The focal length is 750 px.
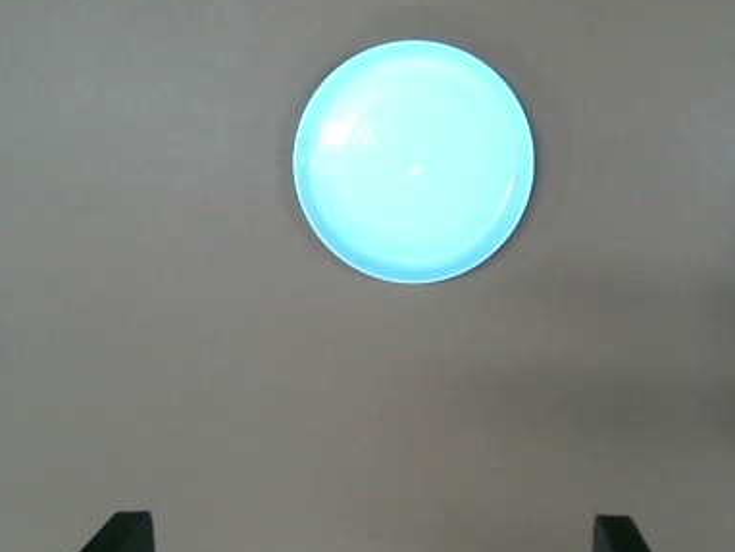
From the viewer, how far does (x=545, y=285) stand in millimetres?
594

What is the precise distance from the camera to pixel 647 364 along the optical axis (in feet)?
1.95

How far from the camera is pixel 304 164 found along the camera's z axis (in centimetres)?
58.5

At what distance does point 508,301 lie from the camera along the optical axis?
598mm

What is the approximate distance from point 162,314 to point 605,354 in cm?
36.3

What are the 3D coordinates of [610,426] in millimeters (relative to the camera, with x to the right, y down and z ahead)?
(201, 124, 603)

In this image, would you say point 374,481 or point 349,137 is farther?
point 374,481

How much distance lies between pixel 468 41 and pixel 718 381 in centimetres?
34.2

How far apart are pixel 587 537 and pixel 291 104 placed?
433 millimetres

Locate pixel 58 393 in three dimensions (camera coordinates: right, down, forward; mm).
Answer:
(-256, 98, 639)

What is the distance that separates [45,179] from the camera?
61.8 centimetres

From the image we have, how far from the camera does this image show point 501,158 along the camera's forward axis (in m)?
0.58

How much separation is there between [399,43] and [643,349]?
313 millimetres

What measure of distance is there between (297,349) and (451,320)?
128 millimetres

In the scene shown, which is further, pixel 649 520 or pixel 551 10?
pixel 649 520

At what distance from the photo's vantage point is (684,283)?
23.01 inches

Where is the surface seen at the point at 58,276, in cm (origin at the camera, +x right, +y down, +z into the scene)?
(-25.1, 0.0, 62.7)

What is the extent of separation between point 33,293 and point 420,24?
0.38 m

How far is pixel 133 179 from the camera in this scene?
612 mm

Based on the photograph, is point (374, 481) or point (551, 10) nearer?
point (551, 10)

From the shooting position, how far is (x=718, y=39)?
1.835ft
